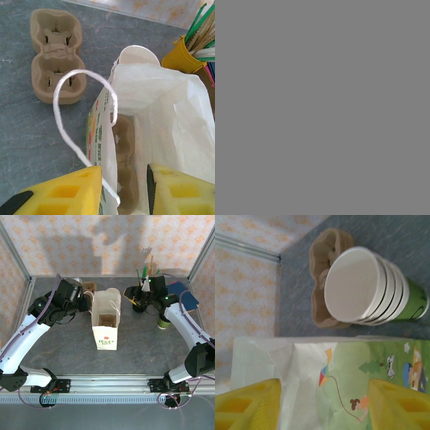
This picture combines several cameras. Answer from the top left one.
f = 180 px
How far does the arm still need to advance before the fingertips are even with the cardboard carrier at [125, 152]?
227 millimeters.

